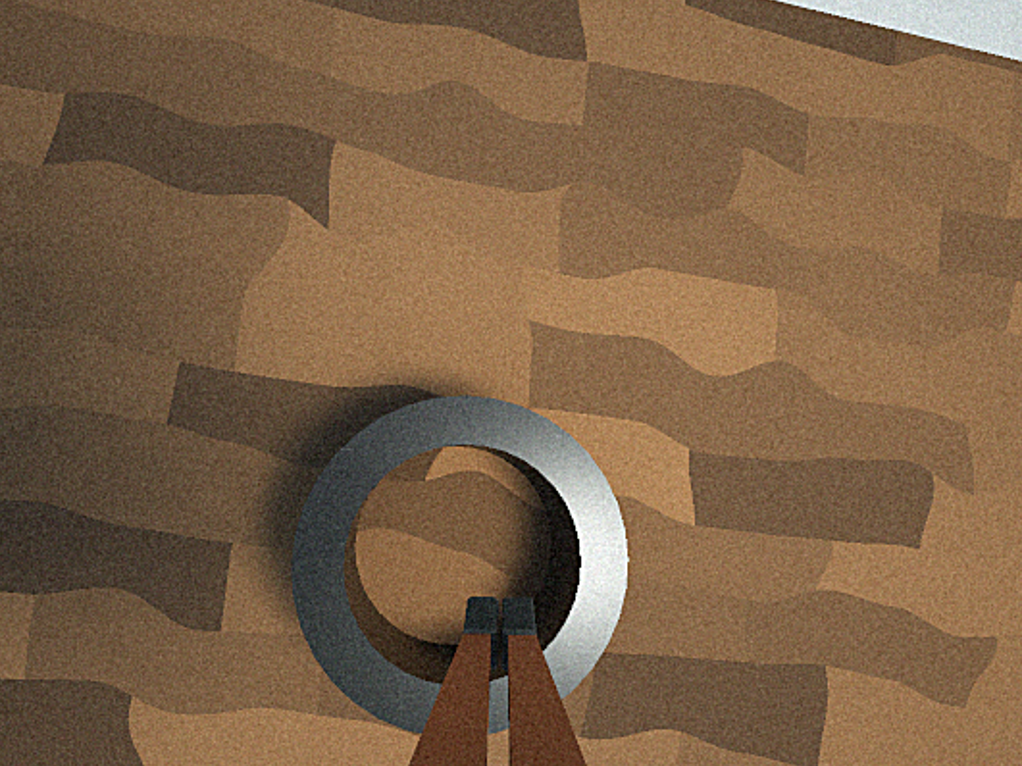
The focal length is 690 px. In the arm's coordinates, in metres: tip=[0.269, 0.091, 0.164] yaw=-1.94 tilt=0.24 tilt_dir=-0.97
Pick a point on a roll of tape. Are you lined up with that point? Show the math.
Roll of tape: pixel (562, 599)
Where the gripper would land: (454, 535)
Offset right in the image ≈ 0.036 m
Offset up in the image ≈ -0.017 m
Image right, in the arm's axes = (cos(yaw), sin(yaw)) = (cos(-1.94), sin(-1.94)) = (-0.361, -0.933)
Image up, in the arm's axes = (-sin(yaw), cos(yaw)) = (0.933, -0.361)
Move = offset right * image right + offset up * image up = 0.036 * (-0.361, -0.933) + (-0.017) * (0.933, -0.361) = (-0.029, -0.027) m
Target = tip + move = (0.269, 0.091) + (-0.029, -0.027) = (0.240, 0.064) m
Length of the move = sqrt((-0.029)^2 + (-0.027)^2) = 0.040 m
Lined up (within 0.02 m)? 0.040 >= 0.02, so no
